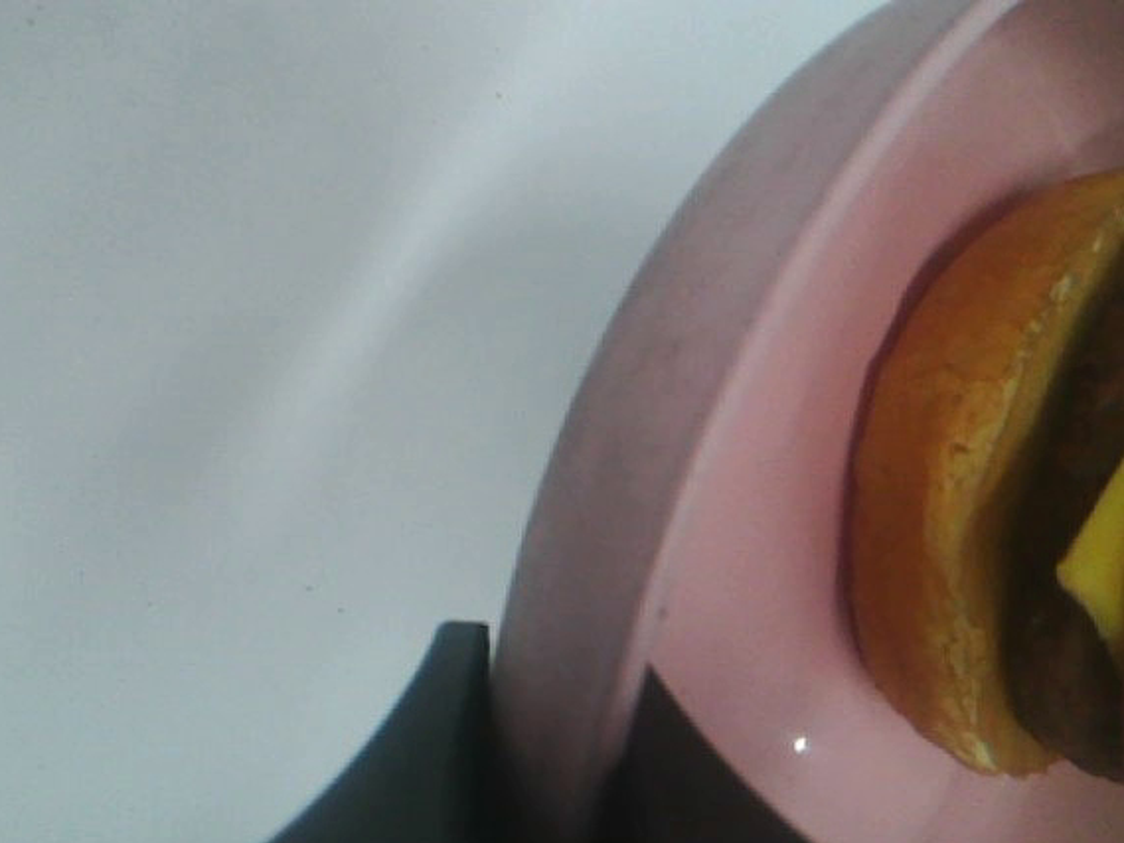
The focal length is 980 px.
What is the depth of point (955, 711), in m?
0.142
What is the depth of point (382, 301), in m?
0.263
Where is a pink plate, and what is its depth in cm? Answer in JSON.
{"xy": [706, 413], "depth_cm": 7.9}
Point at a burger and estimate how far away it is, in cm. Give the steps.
Pixel: (1004, 524)
Edge pixels: (1003, 216), (1003, 772)
Size in the image = 772 - 216 = 556 px
True size ~ 8.3 cm
Distance = focal length * true size / size in the image = 980 * 8.3 / 556 = 14.6 cm
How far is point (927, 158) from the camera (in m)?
0.140
